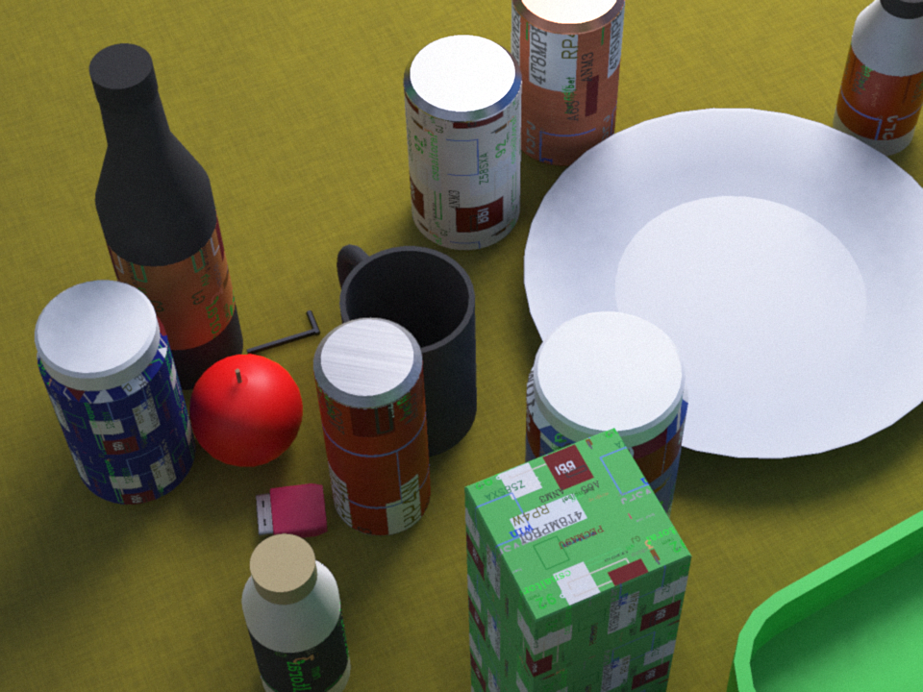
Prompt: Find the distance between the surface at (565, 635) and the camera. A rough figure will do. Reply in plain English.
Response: Roughly 0.69 meters.

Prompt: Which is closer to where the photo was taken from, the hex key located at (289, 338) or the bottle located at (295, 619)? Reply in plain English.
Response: the bottle

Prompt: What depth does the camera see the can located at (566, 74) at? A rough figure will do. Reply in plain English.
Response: That's 1.01 meters.

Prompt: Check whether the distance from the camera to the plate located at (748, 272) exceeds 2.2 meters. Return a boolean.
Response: False

